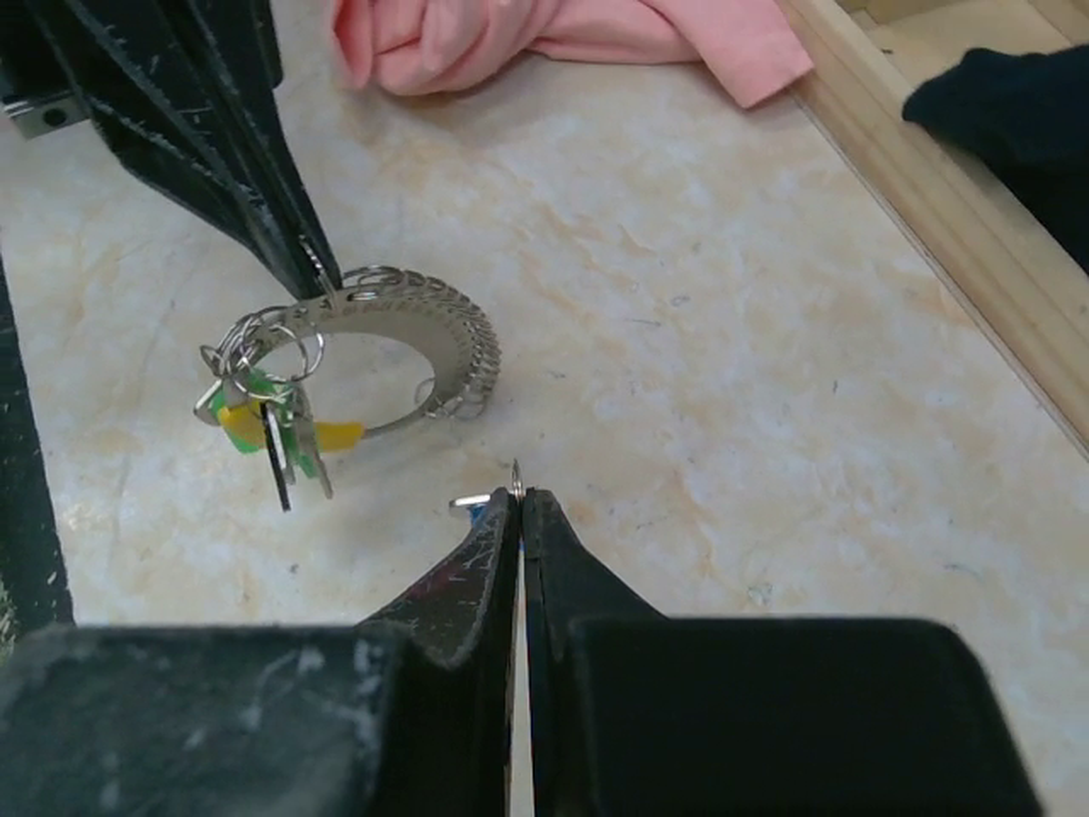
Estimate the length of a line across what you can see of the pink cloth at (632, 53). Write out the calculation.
Physical span ≈ 27.0 cm
Opposite edges: (341, 53), (805, 53)
Apparent span = 805 - 341 = 464 px
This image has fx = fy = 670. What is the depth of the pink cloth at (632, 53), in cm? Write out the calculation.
Distance from the camera = focal length * physical span / apparent span = 670 * 27.0 / 464 = 39.0 cm
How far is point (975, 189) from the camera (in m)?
0.335
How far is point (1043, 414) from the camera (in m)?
0.344
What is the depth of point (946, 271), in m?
0.371
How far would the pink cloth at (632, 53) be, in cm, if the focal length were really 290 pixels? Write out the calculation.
Distance from the camera = focal length * physical span / apparent span = 290 * 27.0 / 464 = 16.9 cm
